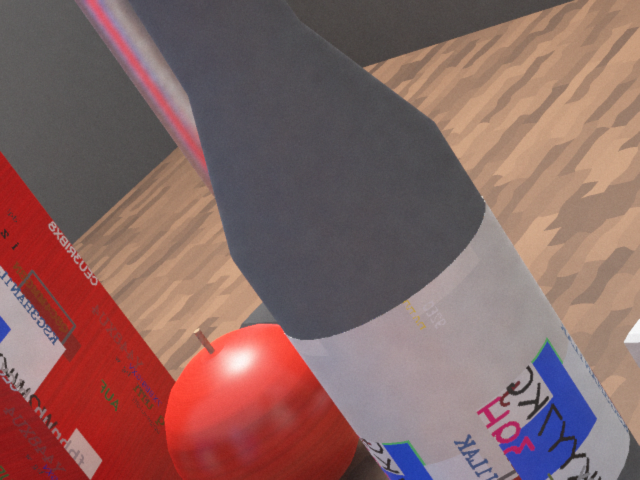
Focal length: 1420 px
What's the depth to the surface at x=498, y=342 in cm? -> Approx. 33.8 centimeters
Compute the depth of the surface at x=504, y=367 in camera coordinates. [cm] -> Approx. 33.9 centimeters
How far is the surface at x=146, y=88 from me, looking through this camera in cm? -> Approx. 61.7 centimeters
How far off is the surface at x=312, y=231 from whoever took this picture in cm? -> Approx. 32.2 centimeters
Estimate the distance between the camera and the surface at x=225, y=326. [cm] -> Approx. 72.9 centimeters
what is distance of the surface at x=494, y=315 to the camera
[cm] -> Approx. 33.7 centimeters
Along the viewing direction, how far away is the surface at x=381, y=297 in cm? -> Approx. 32.7 centimeters
